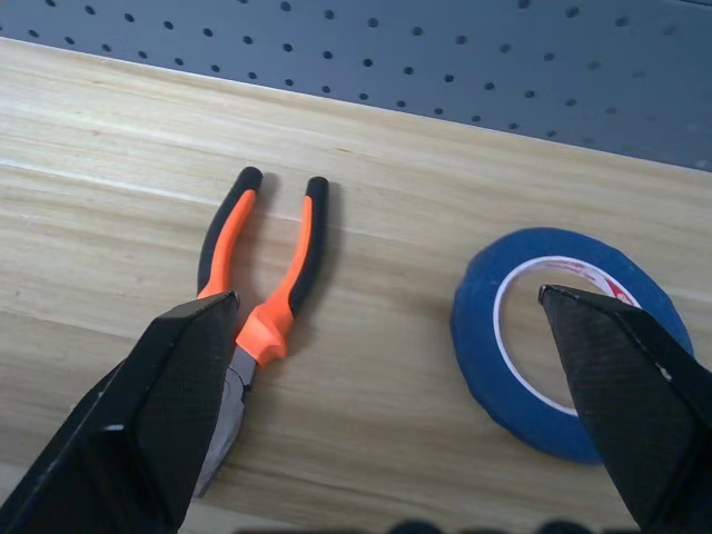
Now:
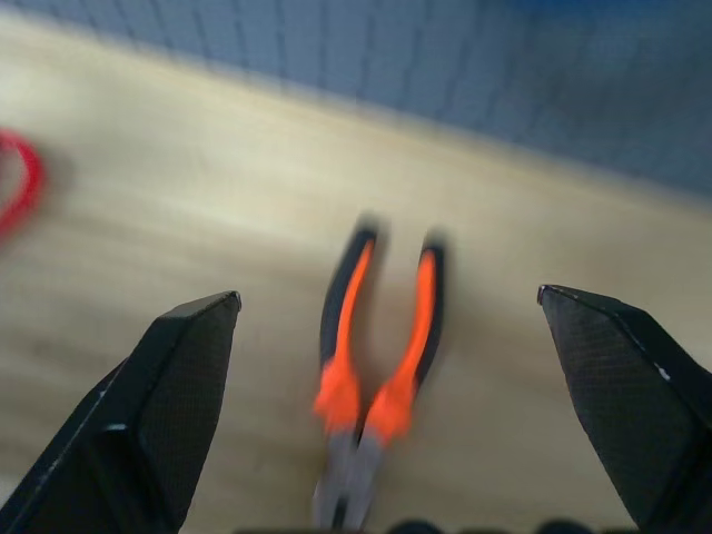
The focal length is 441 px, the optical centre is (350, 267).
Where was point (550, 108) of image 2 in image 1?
[422, 66]
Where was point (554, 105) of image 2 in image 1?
[425, 62]
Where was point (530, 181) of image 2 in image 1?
[418, 139]
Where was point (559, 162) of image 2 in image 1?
[446, 123]
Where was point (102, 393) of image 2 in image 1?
on the gripper
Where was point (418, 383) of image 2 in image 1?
[296, 306]
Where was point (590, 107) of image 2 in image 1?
[456, 60]
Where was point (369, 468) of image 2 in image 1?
[241, 387]
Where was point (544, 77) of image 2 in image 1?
[407, 33]
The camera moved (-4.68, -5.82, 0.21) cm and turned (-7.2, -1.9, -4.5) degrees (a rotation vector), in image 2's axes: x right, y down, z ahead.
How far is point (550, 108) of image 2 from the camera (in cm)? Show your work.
In image 1: (422, 66)
Lens distortion: small
Without the rotation = (422, 66) rotated by (7.2, 1.9, 4.5) degrees = (462, 1)
Shift in y = 1 - 108 = -107 px
Pixels from centre = 1 - 267 = -266 px
Depth = (focal length * move down - pixels from centre * move ahead) / shift = (441 * (-5.82) - (-266) * 0.21) / (-107) = (-2566.62 - (-55.86)) / (-107) = -2510.76 / (-107) = 23.5 cm
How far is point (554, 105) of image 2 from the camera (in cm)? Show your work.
In image 1: (425, 62)
Lens distortion: small
Without the rotation = (425, 62) rotated by (7.2, 1.9, 4.5) degrees = (465, -4)
Shift in y = -4 - 105 = -109 px
Pixels from centre = -4 - 267 = -271 px
Depth = (focal length * move down - pixels from centre * move ahead) / shift = (441 * (-5.82) - (-271) * 0.21) / (-109) = (-2566.62 - (-56.91)) / (-109) = -2509.71 / (-109) = 23.0 cm
